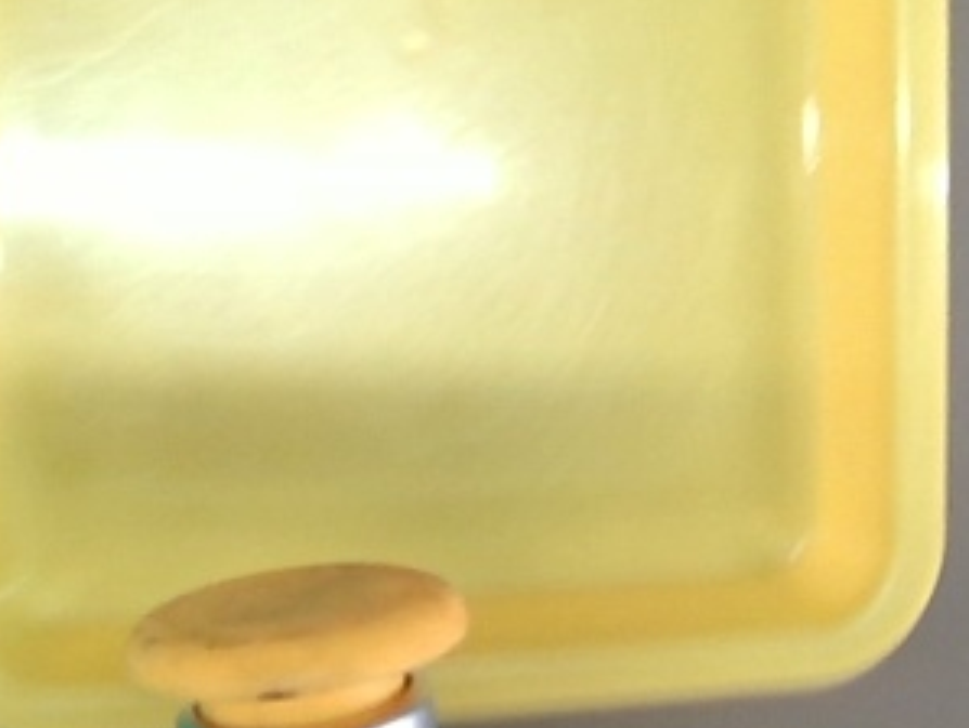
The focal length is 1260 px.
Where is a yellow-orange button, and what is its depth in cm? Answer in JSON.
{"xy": [300, 635], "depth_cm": 13.8}
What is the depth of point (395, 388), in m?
0.330
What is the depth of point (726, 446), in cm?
34.6
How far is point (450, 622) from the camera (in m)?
0.146
